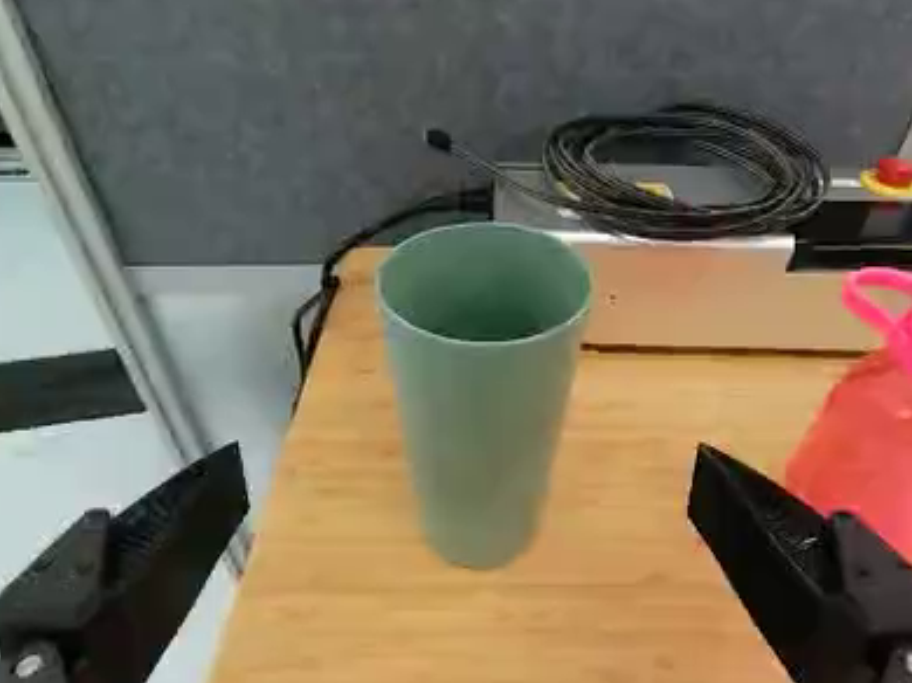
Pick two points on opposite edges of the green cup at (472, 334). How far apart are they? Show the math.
Actual size ≈ 16.2 cm
Endpoints: (426, 535), (498, 225)
Size in the image = √((498 − 426)² + (535 − 225)²) = 318 px
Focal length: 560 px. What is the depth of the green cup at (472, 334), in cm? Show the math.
Distance from the camera = focal length × actual size / size in the image = 560 × 16.2 / 318 = 28.5 cm
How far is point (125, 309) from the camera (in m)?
0.638
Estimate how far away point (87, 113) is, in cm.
51.7
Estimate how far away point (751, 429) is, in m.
0.379
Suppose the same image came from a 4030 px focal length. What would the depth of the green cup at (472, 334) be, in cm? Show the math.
Distance from the camera = focal length × actual size / size in the image = 4030 × 16.2 / 318 = 205.3 cm
